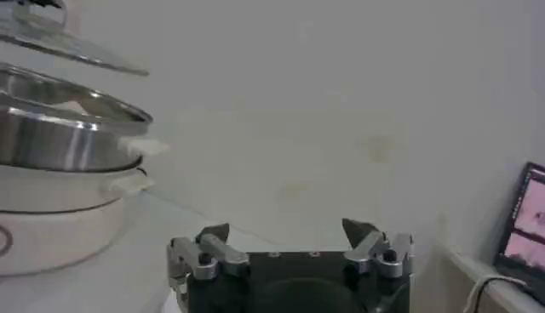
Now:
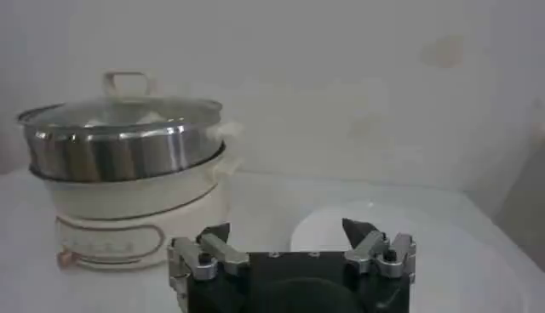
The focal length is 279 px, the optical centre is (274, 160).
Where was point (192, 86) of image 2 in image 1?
[141, 94]
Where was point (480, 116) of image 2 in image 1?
[396, 216]
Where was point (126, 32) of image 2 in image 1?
[94, 18]
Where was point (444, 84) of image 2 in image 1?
[374, 178]
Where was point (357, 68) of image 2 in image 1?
[304, 136]
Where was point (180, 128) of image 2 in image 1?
[93, 126]
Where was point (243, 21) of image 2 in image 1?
[214, 55]
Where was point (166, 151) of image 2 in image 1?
[65, 145]
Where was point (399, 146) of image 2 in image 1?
[321, 222]
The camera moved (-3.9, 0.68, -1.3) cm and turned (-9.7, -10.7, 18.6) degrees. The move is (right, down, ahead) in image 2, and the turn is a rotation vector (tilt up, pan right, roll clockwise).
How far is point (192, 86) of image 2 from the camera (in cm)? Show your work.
In image 1: (141, 94)
Lens distortion: small
With the camera's turn undone = (141, 94) rotated by (9.7, 10.7, -18.6) degrees = (175, 87)
Parallax in x = 175 - 192 = -17 px
Pixels from centre = 175 - 274 = -99 px
Depth = (focal length * move right - pixels from centre * move ahead) / parallax = (279 * (-3.9) - (-99) * (-1.3)) / (-17) = (-1088.1 - 128.7) / (-17) = -1216.8 / (-17) = 71.6 cm
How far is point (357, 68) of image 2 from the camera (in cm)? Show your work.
In image 1: (304, 136)
Lens distortion: small
With the camera's turn undone = (304, 136) rotated by (9.7, 10.7, -18.6) degrees = (341, 68)
Parallax in x = 341 - 357 = -16 px
Pixels from centre = 341 - 274 = 67 px
Depth = (focal length * move right - pixels from centre * move ahead) / parallax = (279 * (-3.9) - 67 * (-1.3)) / (-16) = (-1088.1 - (-87.1)) / (-16) = -1001 / (-16) = 62.6 cm
